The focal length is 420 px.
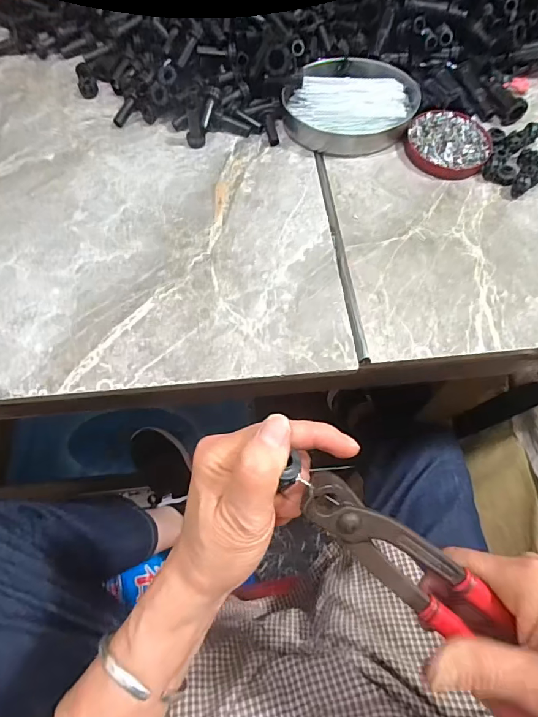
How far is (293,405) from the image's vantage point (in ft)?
3.56

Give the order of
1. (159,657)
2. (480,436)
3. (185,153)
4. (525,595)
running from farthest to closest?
(480,436), (185,153), (159,657), (525,595)

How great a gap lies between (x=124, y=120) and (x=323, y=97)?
201mm

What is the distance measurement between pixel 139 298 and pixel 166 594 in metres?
0.21

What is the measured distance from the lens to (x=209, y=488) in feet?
0.75

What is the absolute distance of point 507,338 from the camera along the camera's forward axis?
1.117 ft

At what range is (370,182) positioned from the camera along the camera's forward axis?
1.330 feet

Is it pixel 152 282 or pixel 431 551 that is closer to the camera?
pixel 431 551

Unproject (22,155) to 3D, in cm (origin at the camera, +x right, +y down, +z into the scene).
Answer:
(-23.0, -19.0, 39.7)

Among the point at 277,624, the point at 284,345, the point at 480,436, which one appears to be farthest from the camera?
the point at 480,436

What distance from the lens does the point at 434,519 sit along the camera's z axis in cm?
51.2

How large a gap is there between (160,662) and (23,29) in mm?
591

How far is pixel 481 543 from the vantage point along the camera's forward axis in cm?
49.4

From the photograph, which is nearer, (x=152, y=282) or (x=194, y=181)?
(x=152, y=282)

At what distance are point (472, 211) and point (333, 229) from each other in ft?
0.44

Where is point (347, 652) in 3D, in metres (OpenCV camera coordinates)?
(0.076, 0.286, 0.412)

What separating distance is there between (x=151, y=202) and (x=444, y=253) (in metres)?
0.27

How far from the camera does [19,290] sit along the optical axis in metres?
0.34

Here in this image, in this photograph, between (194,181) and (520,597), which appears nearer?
(520,597)

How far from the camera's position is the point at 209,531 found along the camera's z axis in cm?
22.3

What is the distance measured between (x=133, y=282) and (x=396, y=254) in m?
0.23

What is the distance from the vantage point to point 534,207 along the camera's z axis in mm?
399

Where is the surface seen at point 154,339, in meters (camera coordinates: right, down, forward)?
(-0.089, -0.015, 0.329)
